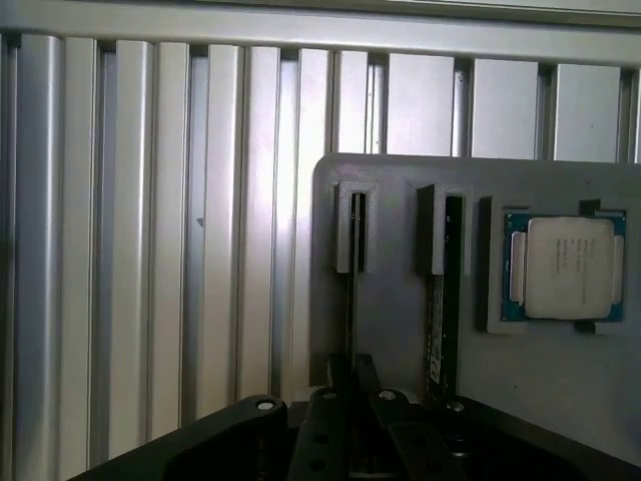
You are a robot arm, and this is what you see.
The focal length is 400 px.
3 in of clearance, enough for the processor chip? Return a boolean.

true

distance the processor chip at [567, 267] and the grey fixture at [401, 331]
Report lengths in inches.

2.9 in

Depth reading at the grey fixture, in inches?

6.8 in

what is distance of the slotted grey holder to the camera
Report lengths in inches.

6.8 in

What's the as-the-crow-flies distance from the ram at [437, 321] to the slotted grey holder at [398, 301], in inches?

0.7 in

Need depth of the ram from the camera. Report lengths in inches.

6.4 in

